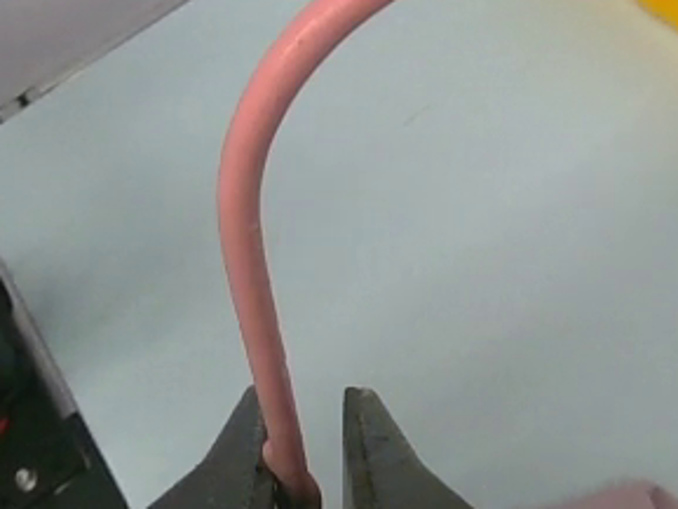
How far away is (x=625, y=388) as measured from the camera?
0.533 metres

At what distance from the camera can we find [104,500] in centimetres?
57.2

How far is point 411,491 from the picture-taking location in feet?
0.312

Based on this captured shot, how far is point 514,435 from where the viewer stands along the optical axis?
1.752 ft

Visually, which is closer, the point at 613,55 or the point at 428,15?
the point at 613,55

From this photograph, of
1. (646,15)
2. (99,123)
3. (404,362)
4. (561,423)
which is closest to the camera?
(561,423)

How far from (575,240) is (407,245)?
11.0 cm

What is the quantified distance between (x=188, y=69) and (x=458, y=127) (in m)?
0.237

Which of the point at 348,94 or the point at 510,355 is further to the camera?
the point at 348,94

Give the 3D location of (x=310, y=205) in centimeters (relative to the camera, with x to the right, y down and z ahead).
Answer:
(-2.0, -3.5, 65.5)

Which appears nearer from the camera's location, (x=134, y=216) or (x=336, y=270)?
(x=336, y=270)

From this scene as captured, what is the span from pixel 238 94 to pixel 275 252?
0.512 feet

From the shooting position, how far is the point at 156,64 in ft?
2.520

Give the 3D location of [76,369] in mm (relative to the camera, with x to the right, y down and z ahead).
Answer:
(-182, 80, 630)

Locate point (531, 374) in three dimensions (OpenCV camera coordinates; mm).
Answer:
(115, 72, 551)

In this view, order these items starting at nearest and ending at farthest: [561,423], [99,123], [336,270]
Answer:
[561,423]
[336,270]
[99,123]

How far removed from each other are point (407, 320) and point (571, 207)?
0.431 feet

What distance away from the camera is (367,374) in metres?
0.576

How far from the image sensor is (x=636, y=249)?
22.74 inches

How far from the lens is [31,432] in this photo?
604mm

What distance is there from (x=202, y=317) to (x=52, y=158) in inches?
8.50

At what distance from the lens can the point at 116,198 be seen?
2.302 feet

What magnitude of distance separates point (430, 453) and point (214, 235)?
9.00 inches
